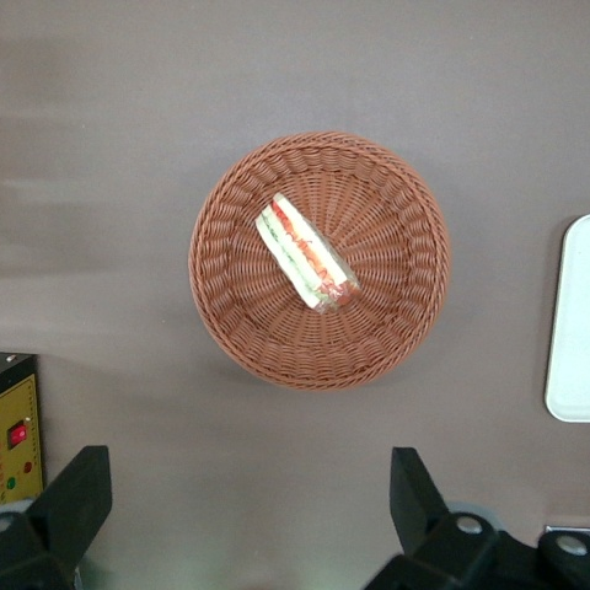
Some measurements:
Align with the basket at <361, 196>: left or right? Right.
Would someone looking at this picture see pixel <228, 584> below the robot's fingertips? Yes.
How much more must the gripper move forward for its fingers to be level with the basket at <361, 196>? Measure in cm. About 42.1cm.
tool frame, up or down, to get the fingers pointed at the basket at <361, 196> Up.
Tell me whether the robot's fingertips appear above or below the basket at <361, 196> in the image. Below.
